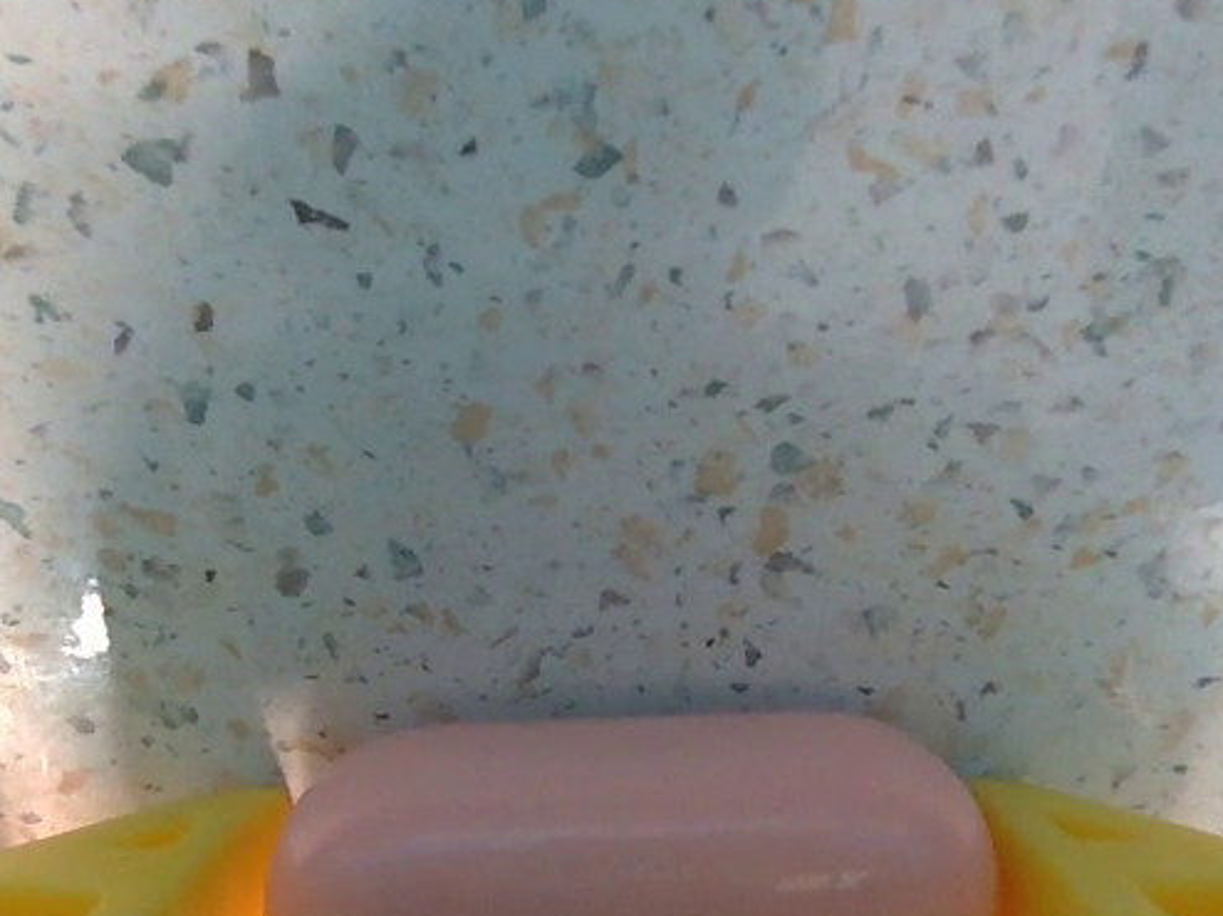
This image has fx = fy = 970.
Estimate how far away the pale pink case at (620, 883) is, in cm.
7.5
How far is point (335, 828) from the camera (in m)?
0.072
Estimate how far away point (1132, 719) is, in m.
0.088
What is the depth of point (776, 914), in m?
0.070
